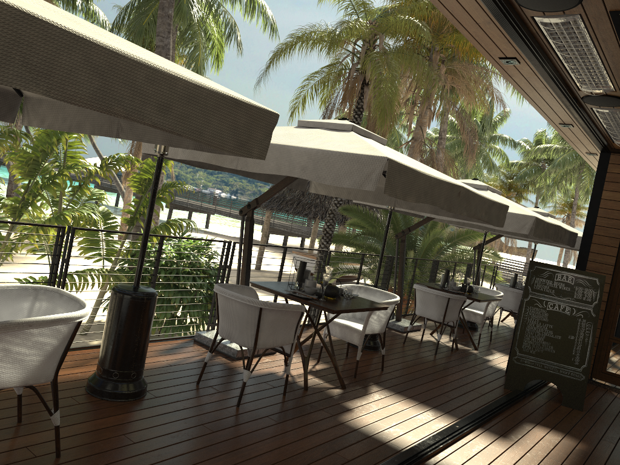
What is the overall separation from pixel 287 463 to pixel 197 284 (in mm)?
7865

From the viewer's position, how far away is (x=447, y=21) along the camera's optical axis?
1615 centimetres

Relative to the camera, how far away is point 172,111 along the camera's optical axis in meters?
1.87

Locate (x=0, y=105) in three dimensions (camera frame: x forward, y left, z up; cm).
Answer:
(364, 209, 79)

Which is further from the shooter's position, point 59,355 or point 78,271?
point 78,271

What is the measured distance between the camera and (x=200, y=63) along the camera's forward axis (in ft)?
73.3

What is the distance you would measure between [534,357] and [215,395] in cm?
356

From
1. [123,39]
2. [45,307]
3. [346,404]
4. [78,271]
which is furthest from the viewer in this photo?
[78,271]

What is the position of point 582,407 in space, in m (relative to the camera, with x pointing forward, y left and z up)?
(5.45, -2.77, -1.88)

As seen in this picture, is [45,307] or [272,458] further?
[272,458]

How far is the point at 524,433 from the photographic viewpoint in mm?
4455

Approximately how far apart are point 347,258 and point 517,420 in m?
8.86

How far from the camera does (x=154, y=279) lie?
4.79 m

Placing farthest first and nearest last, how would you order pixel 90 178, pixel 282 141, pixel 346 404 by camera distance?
pixel 90 178 → pixel 346 404 → pixel 282 141

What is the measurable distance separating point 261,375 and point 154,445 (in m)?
1.63

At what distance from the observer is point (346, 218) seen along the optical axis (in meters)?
23.2

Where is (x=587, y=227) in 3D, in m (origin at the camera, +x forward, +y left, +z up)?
(7.04, -3.64, -0.07)

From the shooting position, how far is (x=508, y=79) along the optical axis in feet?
15.9

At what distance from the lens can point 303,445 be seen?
3427mm

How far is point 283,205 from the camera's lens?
933 inches

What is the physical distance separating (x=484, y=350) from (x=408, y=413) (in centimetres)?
349

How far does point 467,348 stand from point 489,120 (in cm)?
1516

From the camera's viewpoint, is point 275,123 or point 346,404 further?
point 346,404
